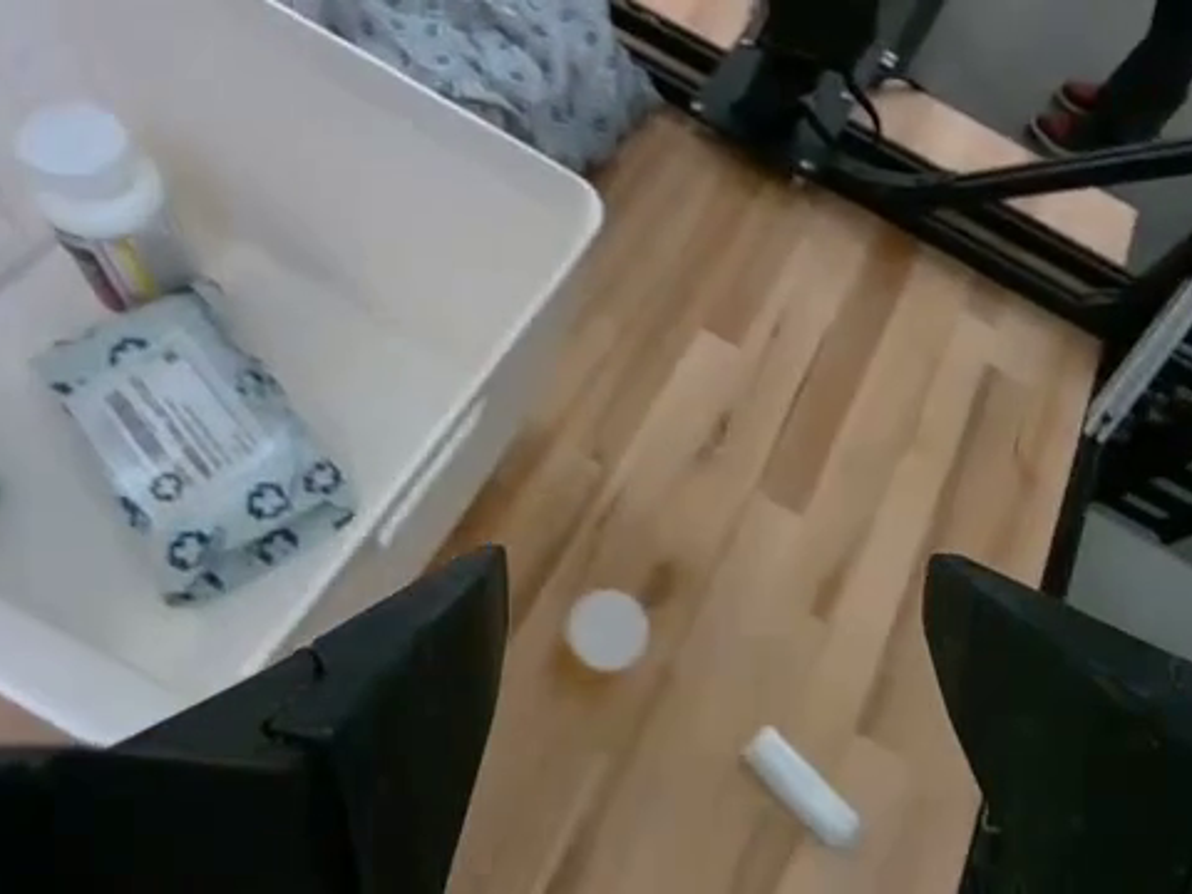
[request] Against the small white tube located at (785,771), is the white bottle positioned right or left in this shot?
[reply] left
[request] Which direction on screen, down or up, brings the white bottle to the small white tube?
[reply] down
